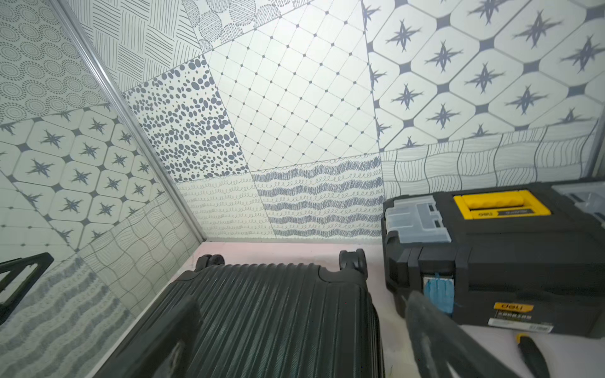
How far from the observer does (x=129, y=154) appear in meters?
0.749

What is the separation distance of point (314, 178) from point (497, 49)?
0.460 m

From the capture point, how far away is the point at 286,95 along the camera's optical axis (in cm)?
55.4

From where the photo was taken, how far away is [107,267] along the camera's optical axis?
26.53 inches

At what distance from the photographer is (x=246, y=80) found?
1.867ft

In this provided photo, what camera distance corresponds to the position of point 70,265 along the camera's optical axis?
0.596m

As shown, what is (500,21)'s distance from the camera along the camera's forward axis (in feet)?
1.216

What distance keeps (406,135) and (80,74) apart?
3.093 ft

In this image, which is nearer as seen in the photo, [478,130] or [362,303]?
[362,303]

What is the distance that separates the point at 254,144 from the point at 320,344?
0.525 metres

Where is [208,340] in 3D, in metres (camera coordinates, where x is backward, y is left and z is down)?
(-0.291, 0.126, 0.198)

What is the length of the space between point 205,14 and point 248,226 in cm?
62.1

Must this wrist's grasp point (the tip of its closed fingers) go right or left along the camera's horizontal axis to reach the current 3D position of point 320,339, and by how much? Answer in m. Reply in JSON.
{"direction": "right", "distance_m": 0.024}

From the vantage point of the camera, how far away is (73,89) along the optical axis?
2.019 ft

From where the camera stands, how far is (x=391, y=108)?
1.611 feet

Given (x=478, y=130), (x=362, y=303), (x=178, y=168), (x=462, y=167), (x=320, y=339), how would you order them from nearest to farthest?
(x=320, y=339) → (x=362, y=303) → (x=478, y=130) → (x=462, y=167) → (x=178, y=168)

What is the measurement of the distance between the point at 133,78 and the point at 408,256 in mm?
898

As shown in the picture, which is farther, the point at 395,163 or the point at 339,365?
the point at 395,163

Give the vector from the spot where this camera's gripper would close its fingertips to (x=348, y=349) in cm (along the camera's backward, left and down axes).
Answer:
(-14.8, -5.6, 12.4)

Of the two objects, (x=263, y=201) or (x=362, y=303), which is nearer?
(x=362, y=303)

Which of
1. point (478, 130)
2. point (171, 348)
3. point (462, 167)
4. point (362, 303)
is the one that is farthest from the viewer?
point (462, 167)

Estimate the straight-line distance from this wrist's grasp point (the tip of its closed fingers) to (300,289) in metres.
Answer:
0.240

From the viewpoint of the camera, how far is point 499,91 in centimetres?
41.6

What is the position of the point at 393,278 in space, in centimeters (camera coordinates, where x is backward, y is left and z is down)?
(-42.4, -18.8, 17.3)

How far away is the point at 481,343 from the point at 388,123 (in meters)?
0.442

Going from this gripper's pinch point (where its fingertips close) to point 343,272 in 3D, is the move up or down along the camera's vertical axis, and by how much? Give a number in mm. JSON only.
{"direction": "down", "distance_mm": 72}

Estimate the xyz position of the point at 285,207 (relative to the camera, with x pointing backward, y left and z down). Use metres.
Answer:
(-0.725, 0.047, 0.067)
